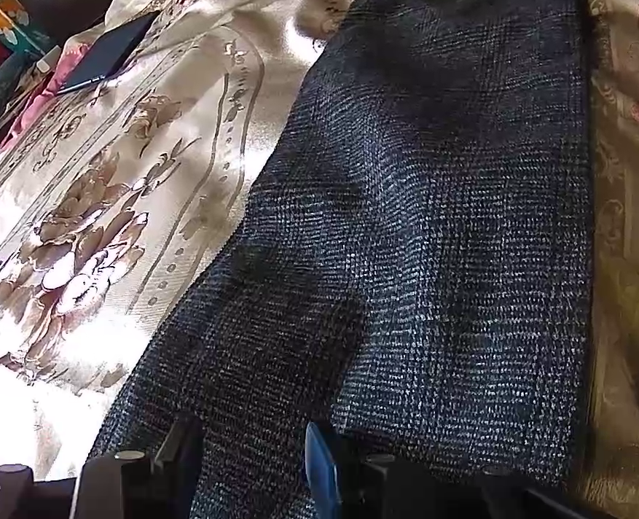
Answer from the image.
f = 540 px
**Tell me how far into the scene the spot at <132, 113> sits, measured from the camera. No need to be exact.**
0.48m

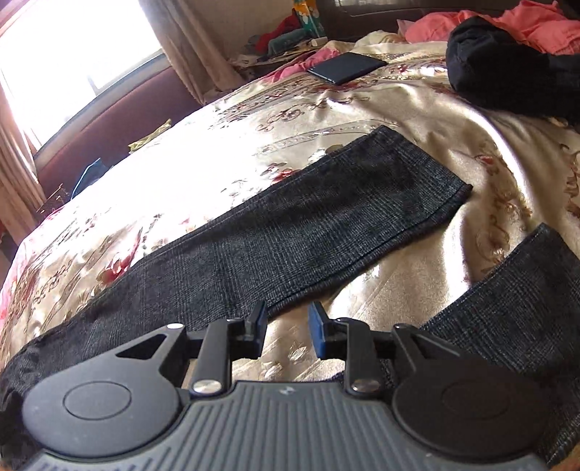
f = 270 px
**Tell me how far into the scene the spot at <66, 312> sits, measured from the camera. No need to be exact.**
0.33m

